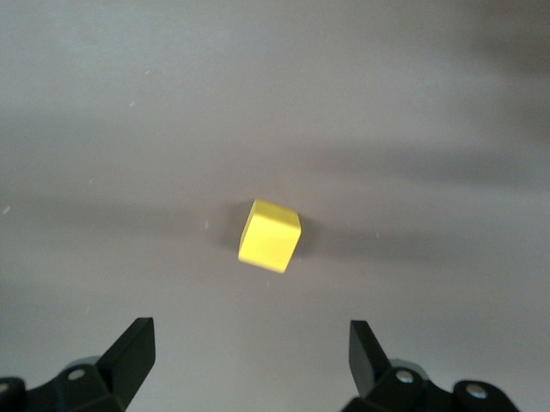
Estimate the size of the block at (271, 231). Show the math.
Real size ≈ 6.8 cm
Edge pixels: (260, 267), (280, 206)
Size in pixels = sqrt((280 - 260)^2 + (267 - 206)^2) = 64 px
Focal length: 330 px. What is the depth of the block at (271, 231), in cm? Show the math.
Depth = focal length * real size / size in pixels = 330 * 6.8 / 64 = 35.1 cm
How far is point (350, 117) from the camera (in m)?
0.332
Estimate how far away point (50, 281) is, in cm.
39.7
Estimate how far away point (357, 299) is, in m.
0.406
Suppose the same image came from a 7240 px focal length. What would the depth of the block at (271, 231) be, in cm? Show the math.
Depth = focal length * real size / size in pixels = 7240 * 6.8 / 64 = 769.2 cm
